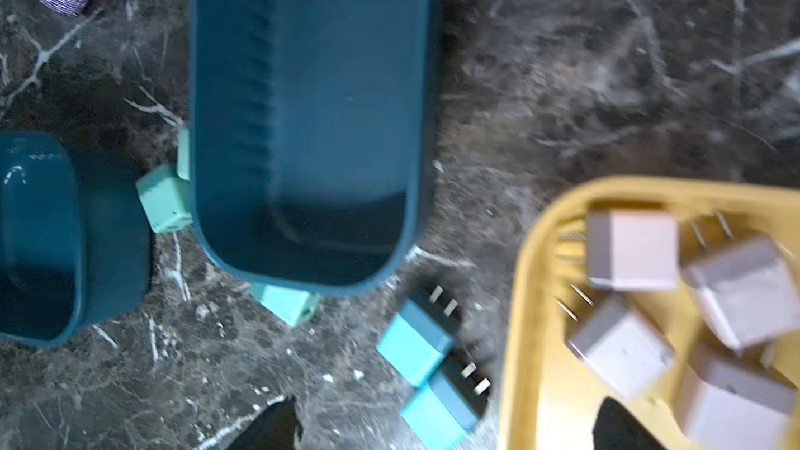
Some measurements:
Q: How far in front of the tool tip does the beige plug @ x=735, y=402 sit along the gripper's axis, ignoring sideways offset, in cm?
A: 6.7 cm.
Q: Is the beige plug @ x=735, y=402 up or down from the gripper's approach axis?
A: Down.
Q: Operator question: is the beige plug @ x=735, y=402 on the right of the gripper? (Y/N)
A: Y.
